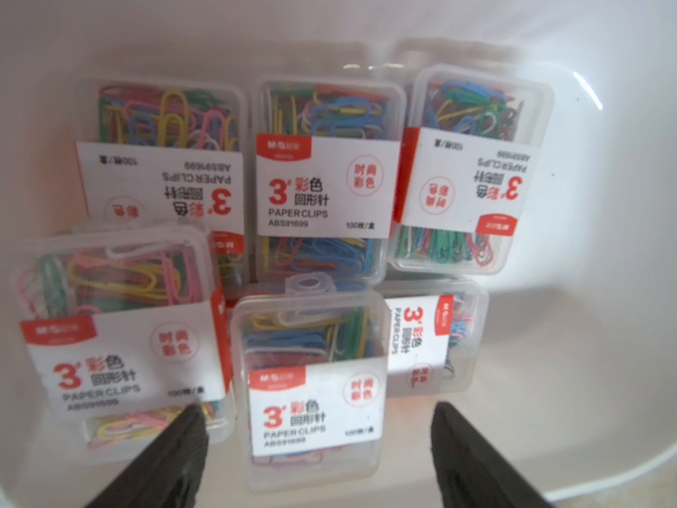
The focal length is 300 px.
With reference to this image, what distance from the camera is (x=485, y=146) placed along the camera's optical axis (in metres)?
0.112

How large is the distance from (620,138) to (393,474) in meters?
0.170

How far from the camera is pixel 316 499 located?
0.115 meters

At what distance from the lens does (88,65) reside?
0.321ft

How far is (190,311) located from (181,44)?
89 millimetres

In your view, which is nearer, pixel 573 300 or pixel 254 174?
pixel 254 174

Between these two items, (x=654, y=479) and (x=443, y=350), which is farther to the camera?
(x=654, y=479)

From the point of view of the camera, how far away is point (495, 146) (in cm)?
11.3

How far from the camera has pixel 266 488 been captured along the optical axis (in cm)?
11.6

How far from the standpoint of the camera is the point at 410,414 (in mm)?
142

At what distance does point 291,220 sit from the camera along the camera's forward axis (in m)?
0.105

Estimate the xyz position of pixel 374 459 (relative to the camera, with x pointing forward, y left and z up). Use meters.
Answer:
(0.123, -0.014, -0.076)

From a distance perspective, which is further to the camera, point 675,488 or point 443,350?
point 675,488

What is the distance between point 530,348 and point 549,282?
0.113 ft

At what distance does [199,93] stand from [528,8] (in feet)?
0.435

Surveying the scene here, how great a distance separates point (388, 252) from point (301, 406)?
0.203 ft

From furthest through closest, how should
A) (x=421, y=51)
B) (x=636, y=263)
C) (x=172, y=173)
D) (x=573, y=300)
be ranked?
1. (x=573, y=300)
2. (x=636, y=263)
3. (x=421, y=51)
4. (x=172, y=173)

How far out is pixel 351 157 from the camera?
10.2 cm

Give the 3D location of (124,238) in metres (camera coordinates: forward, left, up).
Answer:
(0.082, 0.061, 0.004)

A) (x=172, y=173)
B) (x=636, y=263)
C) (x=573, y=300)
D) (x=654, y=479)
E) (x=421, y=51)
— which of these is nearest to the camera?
(x=172, y=173)

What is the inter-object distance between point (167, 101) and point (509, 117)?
0.119 metres

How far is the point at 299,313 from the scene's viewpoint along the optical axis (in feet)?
0.331

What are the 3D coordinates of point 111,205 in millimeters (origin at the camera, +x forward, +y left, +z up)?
(89, 71, 14)
